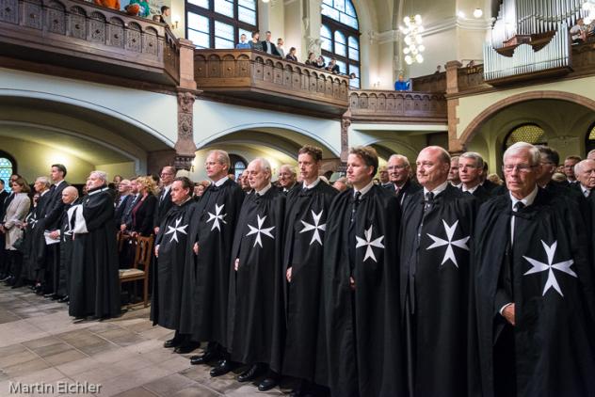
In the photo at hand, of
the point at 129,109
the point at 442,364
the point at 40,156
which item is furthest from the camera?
the point at 40,156

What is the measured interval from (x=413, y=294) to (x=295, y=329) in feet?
3.03

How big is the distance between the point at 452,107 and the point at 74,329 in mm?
12801

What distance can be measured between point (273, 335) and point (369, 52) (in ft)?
52.7

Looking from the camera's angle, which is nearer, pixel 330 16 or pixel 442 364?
pixel 442 364

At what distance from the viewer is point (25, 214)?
7.17m

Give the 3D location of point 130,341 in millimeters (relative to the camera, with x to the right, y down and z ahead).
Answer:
(-1667, 1423, 4332)

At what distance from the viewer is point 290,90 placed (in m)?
11.0

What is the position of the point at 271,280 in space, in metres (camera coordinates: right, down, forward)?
(-0.20, 0.64, 3.35)

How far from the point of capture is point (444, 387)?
2385 millimetres

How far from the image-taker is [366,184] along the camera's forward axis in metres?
2.94

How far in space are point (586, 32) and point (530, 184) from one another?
12790mm

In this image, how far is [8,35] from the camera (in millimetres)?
6484

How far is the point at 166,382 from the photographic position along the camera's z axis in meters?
3.33

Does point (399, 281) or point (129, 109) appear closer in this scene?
point (399, 281)

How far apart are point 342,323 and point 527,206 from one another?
4.32 ft

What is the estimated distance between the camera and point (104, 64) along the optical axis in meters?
7.63

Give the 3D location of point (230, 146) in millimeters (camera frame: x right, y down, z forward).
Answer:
(-2099, -1629, 13539)

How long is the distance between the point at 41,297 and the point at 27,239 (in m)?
1.18

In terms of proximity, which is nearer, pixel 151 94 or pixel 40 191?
pixel 40 191

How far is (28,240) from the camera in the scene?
6918 millimetres

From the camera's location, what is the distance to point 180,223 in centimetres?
415

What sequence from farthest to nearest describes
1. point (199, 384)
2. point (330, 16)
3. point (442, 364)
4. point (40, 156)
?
point (330, 16) → point (40, 156) → point (199, 384) → point (442, 364)
